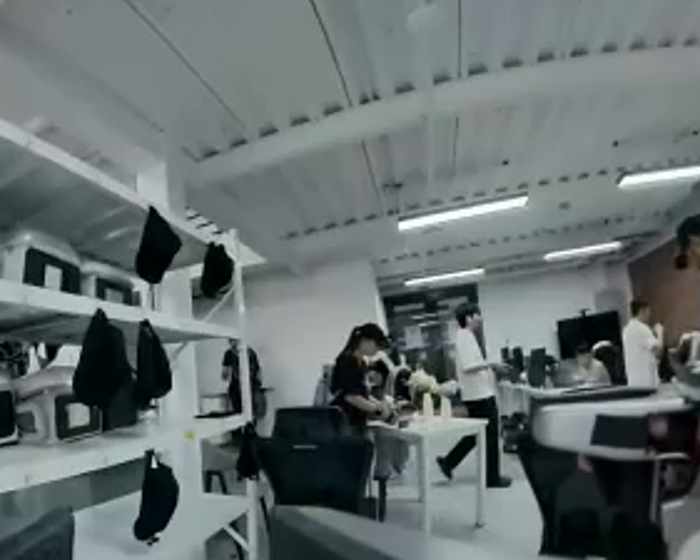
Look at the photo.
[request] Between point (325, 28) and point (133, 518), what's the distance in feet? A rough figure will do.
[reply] 9 feet
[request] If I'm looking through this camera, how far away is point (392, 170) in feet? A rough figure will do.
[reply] 12 feet
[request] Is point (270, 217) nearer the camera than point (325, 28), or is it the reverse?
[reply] Point (325, 28)
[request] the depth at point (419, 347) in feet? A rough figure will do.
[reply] 20 feet
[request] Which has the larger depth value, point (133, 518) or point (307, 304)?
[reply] Point (307, 304)
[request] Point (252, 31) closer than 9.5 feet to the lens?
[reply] Yes
